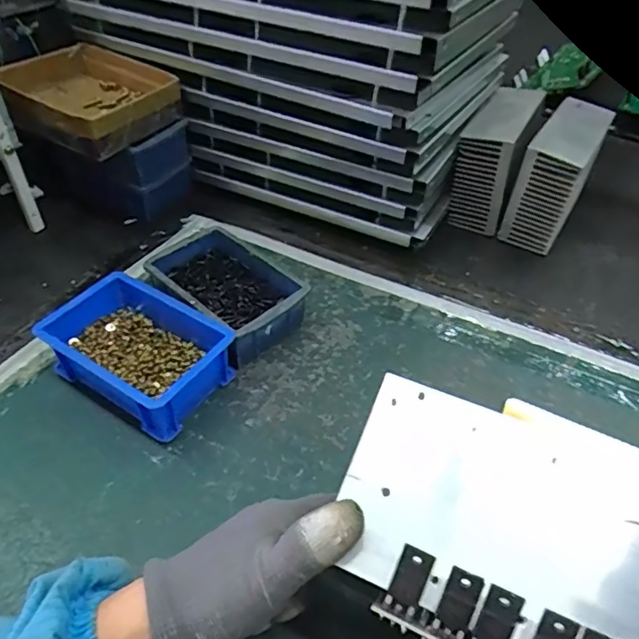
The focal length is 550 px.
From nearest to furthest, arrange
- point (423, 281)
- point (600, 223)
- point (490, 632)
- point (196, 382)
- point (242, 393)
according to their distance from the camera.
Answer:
point (490, 632) < point (196, 382) < point (242, 393) < point (423, 281) < point (600, 223)

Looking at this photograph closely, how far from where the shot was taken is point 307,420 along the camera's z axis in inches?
18.27

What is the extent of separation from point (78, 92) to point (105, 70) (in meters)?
0.07

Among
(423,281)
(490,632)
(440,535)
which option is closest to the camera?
(490,632)

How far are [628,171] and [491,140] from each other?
1.226 feet

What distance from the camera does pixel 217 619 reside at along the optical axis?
0.26 m

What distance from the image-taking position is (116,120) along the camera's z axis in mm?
578

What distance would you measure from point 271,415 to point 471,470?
0.23m

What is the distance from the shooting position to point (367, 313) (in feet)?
1.85

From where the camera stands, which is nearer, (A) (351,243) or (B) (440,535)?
(B) (440,535)

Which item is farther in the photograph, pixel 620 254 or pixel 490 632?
pixel 620 254

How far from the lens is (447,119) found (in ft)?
1.88

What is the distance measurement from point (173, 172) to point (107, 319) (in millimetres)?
247

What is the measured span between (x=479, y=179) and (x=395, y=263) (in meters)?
0.14

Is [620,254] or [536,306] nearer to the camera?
[536,306]

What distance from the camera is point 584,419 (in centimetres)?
47.2

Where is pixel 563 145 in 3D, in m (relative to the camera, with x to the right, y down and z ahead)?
(0.258, -0.183, 0.577)

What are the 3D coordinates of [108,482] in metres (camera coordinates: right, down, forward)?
(-0.162, 0.125, 0.418)

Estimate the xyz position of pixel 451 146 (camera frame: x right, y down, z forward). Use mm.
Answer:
(148, -194, 613)

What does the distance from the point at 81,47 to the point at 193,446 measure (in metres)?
0.55

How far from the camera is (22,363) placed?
0.50 metres

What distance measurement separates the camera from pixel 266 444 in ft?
1.46

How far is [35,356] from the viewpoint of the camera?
0.51m
